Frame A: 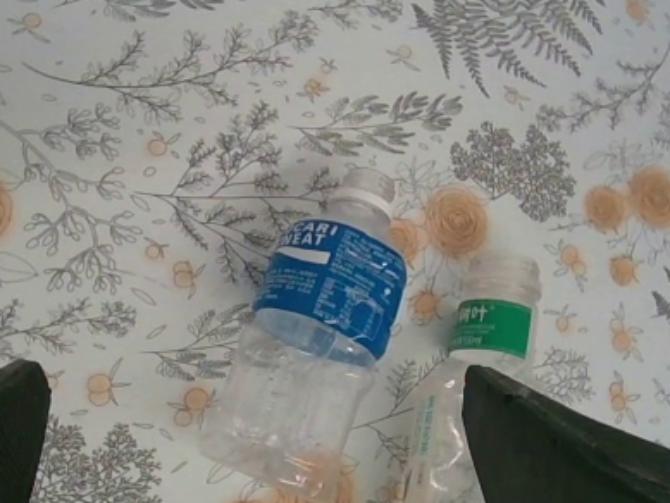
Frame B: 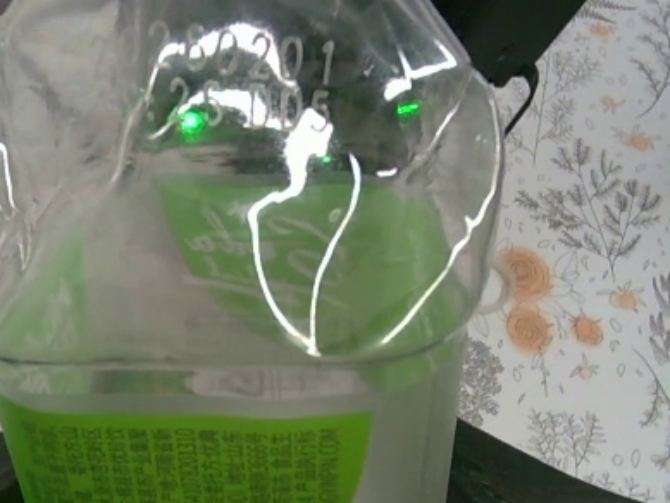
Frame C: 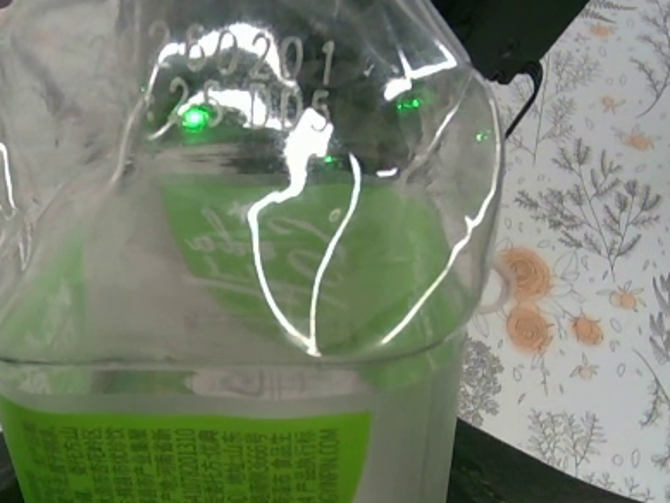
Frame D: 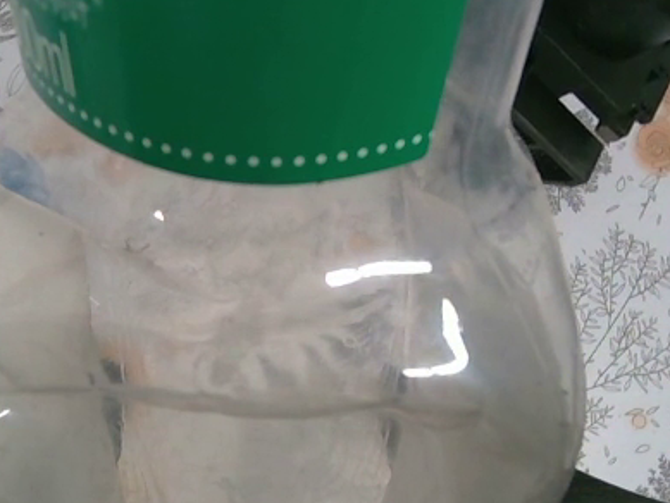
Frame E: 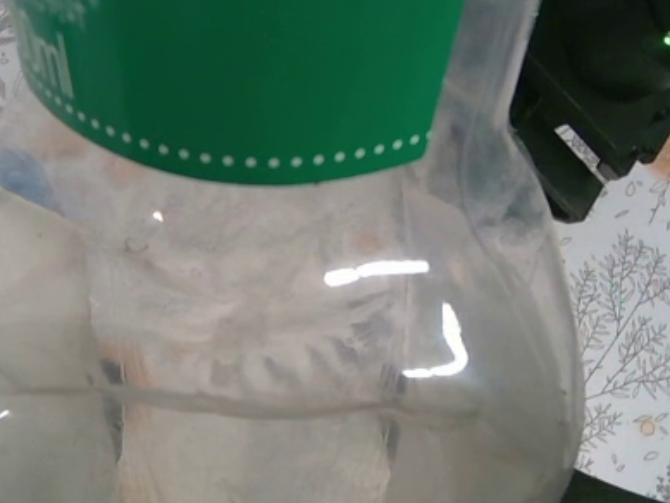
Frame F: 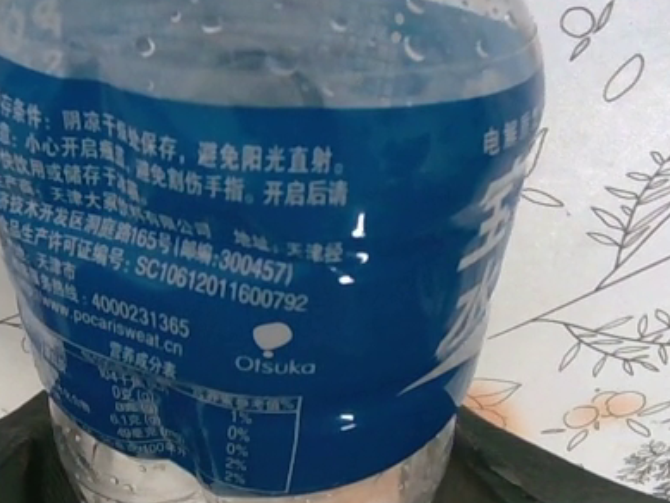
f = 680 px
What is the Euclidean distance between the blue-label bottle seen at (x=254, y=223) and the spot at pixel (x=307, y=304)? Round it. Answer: approx. 0.01 m
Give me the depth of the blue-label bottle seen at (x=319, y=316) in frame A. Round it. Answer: approx. 0.29 m
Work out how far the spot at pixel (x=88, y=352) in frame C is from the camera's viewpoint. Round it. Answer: approx. 0.06 m
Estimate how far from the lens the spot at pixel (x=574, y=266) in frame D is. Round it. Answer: approx. 0.38 m
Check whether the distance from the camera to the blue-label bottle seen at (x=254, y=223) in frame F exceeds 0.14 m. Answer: no
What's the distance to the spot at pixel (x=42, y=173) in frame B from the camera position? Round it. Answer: approx. 0.07 m
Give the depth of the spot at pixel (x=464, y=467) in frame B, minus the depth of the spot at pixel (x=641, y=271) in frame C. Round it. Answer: -0.40 m
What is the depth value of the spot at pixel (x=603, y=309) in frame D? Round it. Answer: approx. 0.38 m
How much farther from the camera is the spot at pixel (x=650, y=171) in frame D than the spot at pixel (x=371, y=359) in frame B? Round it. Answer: 0.34 m
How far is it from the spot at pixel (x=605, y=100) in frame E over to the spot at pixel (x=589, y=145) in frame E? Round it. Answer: approx. 0.02 m
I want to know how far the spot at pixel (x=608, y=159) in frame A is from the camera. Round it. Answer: approx. 0.45 m
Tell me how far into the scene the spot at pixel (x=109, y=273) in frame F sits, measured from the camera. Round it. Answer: approx. 0.06 m
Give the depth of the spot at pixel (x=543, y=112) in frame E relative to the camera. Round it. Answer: approx. 0.29 m
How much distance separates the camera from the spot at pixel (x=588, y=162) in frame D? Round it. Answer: approx. 0.30 m
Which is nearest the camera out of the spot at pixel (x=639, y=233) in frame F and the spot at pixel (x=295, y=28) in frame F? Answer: the spot at pixel (x=295, y=28) in frame F
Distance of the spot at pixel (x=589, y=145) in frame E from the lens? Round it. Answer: approx. 0.28 m
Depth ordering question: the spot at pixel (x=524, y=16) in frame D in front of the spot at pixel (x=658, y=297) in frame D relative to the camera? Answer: yes
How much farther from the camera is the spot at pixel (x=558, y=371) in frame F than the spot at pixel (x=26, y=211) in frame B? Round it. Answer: 0.10 m
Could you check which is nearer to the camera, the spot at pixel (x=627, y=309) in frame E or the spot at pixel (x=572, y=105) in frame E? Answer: the spot at pixel (x=572, y=105) in frame E
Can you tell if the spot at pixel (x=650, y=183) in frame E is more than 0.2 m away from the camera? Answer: yes
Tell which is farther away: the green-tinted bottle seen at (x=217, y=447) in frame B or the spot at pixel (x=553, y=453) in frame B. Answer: the spot at pixel (x=553, y=453) in frame B
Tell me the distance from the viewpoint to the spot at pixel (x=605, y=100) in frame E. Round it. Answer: approx. 0.28 m
